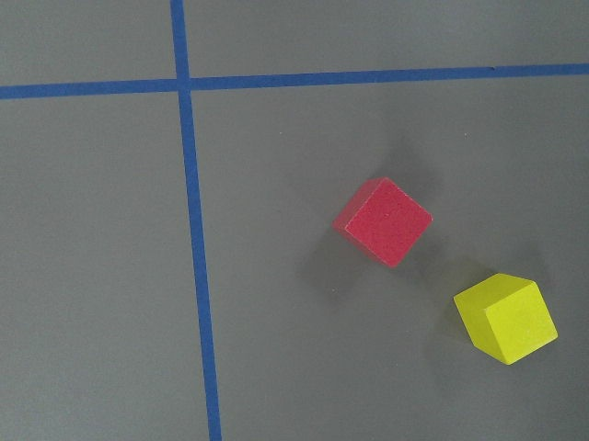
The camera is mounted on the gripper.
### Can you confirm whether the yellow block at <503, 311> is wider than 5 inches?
no

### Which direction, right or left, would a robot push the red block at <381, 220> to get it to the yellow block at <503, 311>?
right

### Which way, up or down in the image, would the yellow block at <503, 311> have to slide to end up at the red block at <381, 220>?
up

